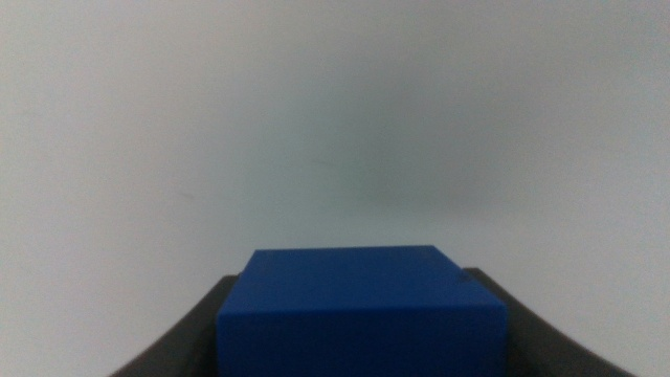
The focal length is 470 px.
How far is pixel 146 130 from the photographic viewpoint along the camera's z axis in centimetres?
18.4

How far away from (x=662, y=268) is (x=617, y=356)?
0.04 meters

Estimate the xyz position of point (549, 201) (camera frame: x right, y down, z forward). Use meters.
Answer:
(0.088, 0.005, 0.195)

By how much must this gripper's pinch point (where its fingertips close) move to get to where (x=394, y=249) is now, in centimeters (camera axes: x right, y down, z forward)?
(1.4, -1.2, 2.6)

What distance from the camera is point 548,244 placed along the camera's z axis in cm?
19.7

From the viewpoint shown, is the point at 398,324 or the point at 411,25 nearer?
the point at 398,324

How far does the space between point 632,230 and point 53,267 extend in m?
0.23

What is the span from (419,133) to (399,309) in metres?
0.11

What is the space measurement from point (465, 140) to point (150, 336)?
0.487ft

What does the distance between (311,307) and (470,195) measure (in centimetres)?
11.8

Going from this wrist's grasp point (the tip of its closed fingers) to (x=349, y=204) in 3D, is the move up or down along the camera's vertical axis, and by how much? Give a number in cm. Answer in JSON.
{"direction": "up", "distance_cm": 2.5}

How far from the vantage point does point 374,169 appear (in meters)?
0.19

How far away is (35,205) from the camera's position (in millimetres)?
184

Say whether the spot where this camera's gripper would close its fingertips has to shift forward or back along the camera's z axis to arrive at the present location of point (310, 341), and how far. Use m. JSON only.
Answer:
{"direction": "back", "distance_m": 0.027}

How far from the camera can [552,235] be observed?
19.7cm

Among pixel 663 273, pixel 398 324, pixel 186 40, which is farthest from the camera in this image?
pixel 663 273

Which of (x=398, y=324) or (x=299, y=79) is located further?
(x=299, y=79)

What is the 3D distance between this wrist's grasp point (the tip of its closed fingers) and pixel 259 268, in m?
0.03

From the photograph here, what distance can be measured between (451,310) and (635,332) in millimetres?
157

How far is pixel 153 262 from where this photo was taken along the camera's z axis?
0.19 m

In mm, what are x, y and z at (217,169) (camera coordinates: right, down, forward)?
(-46, -8, 187)

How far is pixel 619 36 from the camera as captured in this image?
0.19 m

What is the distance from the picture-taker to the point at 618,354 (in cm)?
20.1

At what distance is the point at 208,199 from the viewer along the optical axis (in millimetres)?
187

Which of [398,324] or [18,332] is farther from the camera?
[18,332]

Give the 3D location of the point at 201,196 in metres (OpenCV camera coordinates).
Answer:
(-0.052, 0.003, 0.187)

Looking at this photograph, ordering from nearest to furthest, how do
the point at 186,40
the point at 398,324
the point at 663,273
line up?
the point at 398,324
the point at 186,40
the point at 663,273
